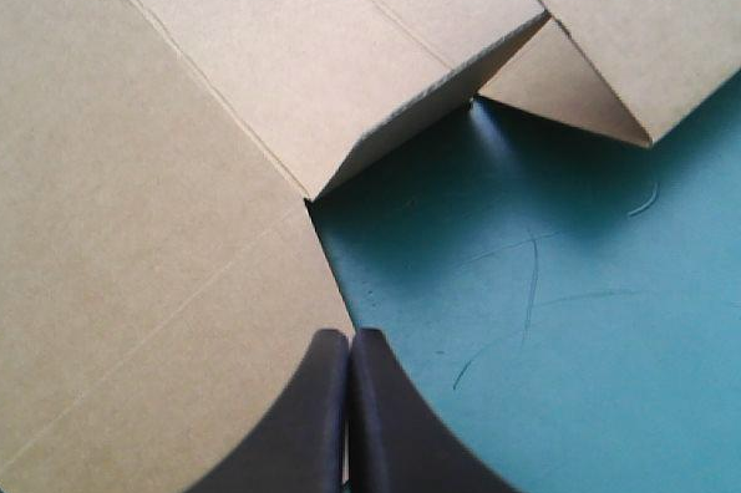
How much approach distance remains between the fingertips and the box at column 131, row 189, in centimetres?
18 cm
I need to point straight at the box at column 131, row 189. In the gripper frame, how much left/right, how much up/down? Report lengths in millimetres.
left by 104 mm; down by 23 mm
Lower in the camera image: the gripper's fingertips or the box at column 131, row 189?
the gripper's fingertips
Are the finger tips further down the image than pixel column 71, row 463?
no
